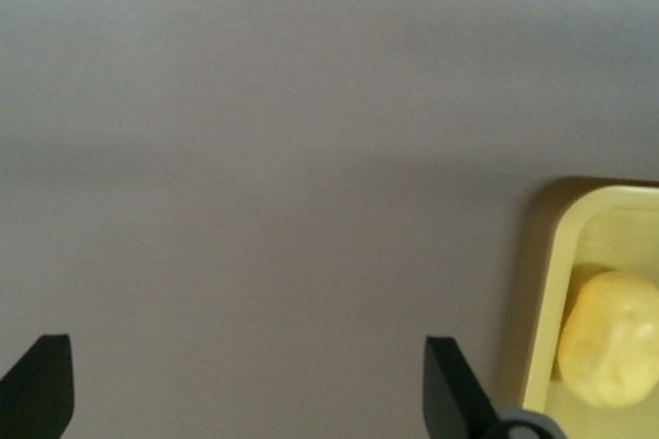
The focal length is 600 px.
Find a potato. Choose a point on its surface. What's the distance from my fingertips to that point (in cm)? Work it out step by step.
Where the fingertips would meet: pixel (248, 375), depth: about 16.4 cm
Potato: pixel (616, 339), depth: about 36.6 cm
Forward = object depth - fingertip depth = 36.6 - 16.4 = 20.2 cm
Right of the fingertips: about 21.5 cm
Down from the fingertips: about 5.5 cm
Distance = sqrt(forward^2 + right^2 + down^2) = sqrt(20.2^2 + 21.5^2 + 5.5^2) = 30.0 cm
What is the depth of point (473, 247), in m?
0.405
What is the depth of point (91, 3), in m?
0.386
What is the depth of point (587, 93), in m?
0.373
